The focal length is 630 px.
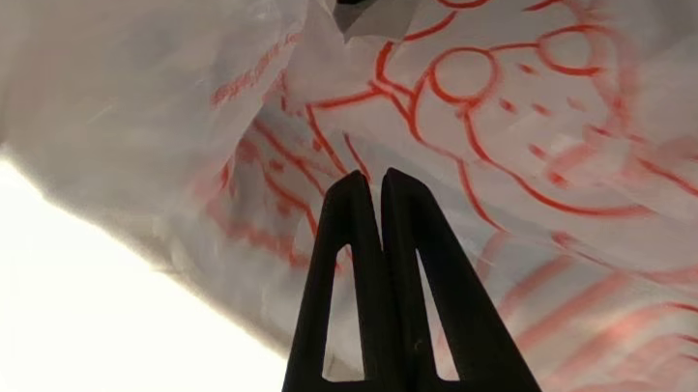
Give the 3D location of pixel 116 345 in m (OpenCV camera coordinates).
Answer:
(-0.184, 0.118, 0.492)

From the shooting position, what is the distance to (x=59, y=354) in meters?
0.473

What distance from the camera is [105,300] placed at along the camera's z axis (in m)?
0.472

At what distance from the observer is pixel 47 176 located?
41.7 cm

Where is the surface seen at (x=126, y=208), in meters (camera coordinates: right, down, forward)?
(-0.158, 0.009, 0.445)

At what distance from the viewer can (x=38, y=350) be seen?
46.5cm

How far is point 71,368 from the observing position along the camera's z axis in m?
0.482

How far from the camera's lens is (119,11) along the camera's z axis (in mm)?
385

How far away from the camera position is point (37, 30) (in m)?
0.380

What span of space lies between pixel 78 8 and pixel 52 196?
0.127 metres

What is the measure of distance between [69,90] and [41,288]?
0.150 metres

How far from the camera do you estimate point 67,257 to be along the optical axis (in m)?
0.446

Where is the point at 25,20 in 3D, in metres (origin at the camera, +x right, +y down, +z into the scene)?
(-0.193, -0.105, 0.375)

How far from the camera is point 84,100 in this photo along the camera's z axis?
1.303ft

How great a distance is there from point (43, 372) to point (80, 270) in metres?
0.092
